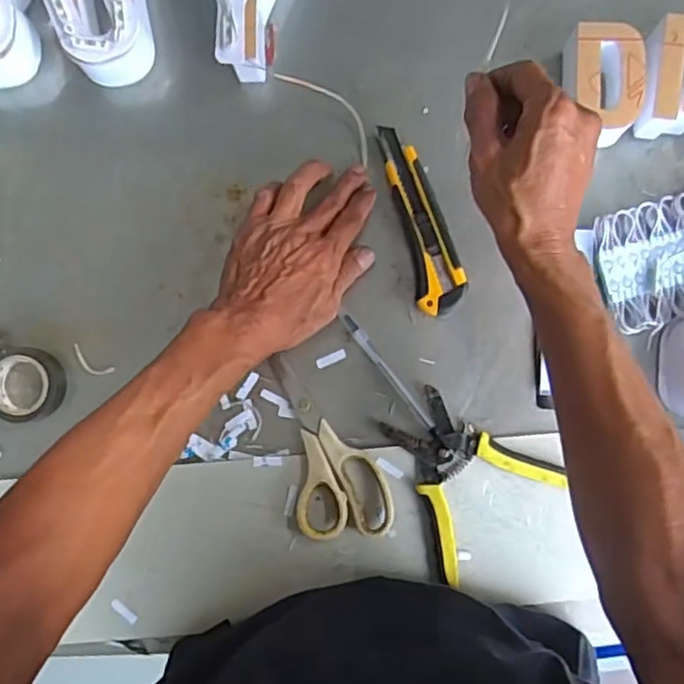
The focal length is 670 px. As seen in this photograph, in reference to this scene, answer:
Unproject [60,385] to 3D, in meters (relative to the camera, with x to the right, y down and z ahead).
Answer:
(-0.229, 0.035, 0.550)

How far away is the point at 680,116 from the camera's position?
0.519m

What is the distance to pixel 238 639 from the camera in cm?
43.1

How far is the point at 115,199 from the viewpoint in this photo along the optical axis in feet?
1.903

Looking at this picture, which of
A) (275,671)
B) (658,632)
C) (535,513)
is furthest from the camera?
(535,513)

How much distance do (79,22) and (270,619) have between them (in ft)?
1.550

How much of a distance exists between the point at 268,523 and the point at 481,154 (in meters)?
0.332

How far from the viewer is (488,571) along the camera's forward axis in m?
0.534

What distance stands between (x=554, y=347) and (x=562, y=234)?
0.223 ft

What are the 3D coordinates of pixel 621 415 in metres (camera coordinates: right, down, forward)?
(0.154, 0.040, 0.359)

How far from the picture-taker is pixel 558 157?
15.33 inches

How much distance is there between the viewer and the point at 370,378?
55.4 cm

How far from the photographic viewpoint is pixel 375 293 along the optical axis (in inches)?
22.01

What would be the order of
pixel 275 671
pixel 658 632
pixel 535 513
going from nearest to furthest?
pixel 658 632 < pixel 275 671 < pixel 535 513

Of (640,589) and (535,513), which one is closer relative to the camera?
(640,589)

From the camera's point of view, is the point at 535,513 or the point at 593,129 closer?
the point at 593,129

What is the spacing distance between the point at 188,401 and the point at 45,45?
1.171 ft

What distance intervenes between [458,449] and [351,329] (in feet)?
0.430

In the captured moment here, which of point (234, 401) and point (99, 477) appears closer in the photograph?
point (99, 477)

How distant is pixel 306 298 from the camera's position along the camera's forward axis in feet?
1.607

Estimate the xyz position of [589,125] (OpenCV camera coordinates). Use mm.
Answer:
(146, -128, 394)

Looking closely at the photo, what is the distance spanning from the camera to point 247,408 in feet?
1.818

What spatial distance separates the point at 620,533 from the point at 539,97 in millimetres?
252
